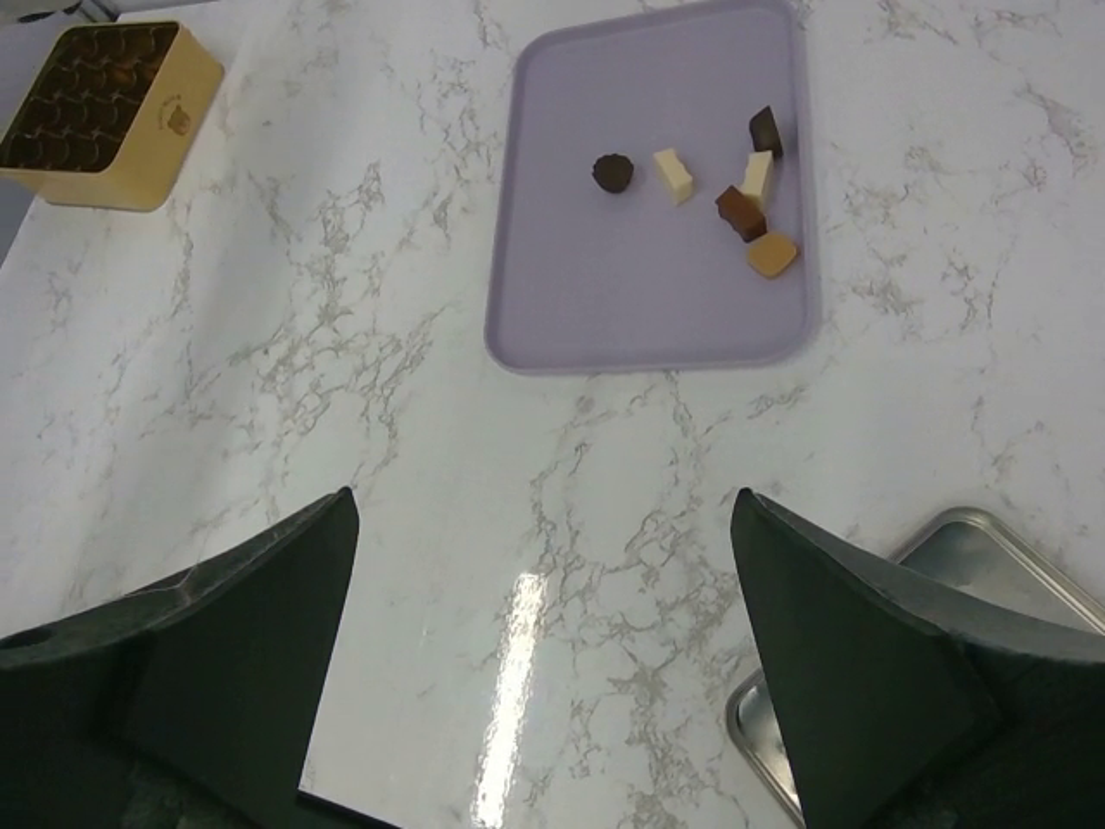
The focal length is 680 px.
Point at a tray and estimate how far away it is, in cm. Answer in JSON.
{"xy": [608, 284], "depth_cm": 47.9}
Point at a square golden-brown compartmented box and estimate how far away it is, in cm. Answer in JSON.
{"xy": [106, 125], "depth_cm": 64.4}
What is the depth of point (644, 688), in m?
0.39
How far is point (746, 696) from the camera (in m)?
0.37
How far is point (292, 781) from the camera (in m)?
0.11
